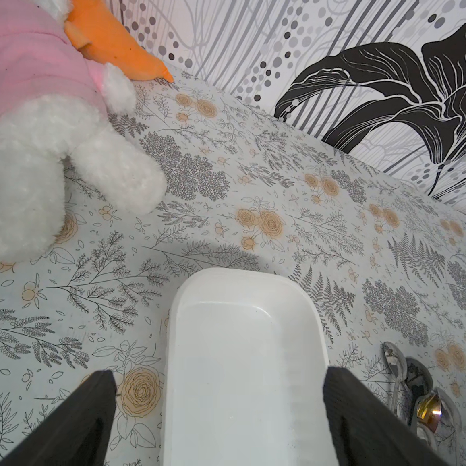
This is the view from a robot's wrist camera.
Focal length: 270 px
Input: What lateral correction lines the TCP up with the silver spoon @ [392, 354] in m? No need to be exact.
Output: Right: 0.25 meters
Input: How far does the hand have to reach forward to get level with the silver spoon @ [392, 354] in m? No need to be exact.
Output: 0.21 meters
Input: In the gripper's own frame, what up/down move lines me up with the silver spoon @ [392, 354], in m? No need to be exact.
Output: Down: 0.24 meters
